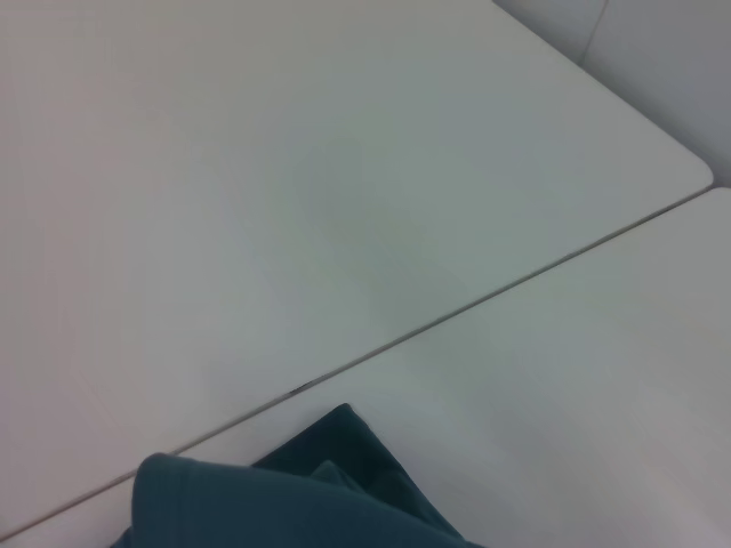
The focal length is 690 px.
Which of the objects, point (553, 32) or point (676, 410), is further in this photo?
point (553, 32)

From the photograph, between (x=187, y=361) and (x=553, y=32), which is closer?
(x=187, y=361)

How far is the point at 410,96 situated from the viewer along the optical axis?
0.635 m

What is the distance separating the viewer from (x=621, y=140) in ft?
2.104

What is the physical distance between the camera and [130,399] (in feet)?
1.306

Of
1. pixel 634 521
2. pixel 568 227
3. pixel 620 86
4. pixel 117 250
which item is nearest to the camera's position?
pixel 634 521

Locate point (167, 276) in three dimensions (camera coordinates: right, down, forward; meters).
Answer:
(-0.125, -0.001, 0.459)

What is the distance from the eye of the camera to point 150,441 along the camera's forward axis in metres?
0.383

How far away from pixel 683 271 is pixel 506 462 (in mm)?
239

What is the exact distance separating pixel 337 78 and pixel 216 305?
28.4 cm

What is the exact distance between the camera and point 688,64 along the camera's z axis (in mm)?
632

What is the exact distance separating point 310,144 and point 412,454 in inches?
10.99

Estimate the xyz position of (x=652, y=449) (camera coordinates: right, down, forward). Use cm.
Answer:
(17.9, 10.4, 42.7)

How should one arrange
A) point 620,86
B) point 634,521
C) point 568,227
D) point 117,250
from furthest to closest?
point 620,86 > point 568,227 > point 117,250 > point 634,521

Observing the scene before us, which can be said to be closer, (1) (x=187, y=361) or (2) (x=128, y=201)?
(1) (x=187, y=361)

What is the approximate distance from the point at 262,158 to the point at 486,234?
18.5 cm

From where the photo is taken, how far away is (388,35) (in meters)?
0.699

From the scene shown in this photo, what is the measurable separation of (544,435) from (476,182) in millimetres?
230

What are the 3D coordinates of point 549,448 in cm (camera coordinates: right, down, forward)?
(11.4, 10.1, 41.6)

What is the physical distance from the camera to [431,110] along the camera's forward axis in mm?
627

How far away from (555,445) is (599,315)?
11.7 centimetres

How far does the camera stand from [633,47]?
0.672m

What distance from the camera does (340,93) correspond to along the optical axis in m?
0.623
